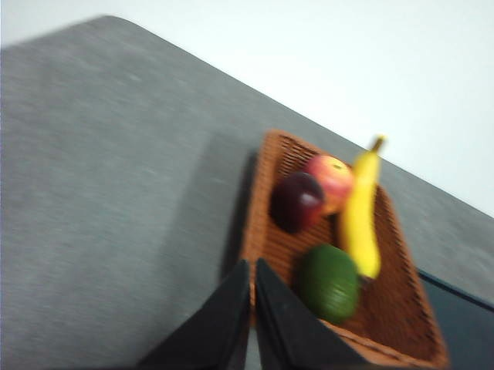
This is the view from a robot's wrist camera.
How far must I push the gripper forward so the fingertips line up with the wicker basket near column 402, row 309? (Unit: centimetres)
17.2 cm
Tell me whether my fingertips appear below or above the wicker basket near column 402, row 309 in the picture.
above
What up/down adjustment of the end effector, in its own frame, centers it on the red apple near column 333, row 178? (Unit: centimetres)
6.5 cm down
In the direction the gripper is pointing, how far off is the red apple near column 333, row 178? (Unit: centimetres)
28.4 cm
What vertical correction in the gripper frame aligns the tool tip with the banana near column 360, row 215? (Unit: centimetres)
11.0 cm down
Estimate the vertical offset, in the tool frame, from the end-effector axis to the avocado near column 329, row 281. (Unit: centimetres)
11.2 cm down
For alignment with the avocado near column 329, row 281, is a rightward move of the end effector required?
yes
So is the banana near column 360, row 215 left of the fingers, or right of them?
right
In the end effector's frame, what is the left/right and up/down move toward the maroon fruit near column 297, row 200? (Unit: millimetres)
46 mm to the right, 74 mm down
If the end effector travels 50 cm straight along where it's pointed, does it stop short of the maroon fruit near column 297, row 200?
no
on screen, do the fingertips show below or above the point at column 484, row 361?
above
